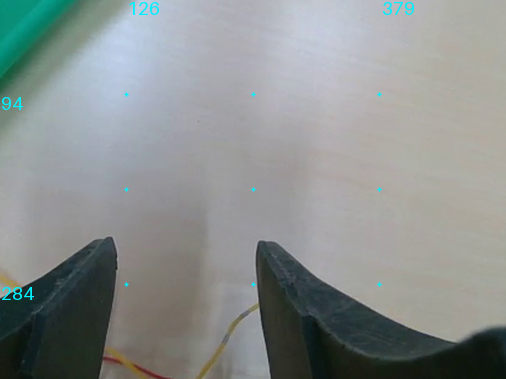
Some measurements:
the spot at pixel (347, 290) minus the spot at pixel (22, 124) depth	3.2 cm
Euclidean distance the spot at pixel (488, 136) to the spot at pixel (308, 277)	15.6 cm
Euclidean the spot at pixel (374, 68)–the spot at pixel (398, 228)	7.0 cm
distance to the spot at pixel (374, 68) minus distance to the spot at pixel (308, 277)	10.3 cm
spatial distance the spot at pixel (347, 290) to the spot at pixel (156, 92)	11.3 cm
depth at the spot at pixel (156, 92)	18.8 cm
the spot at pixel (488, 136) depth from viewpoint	22.7 cm
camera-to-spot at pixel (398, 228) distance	21.3 cm
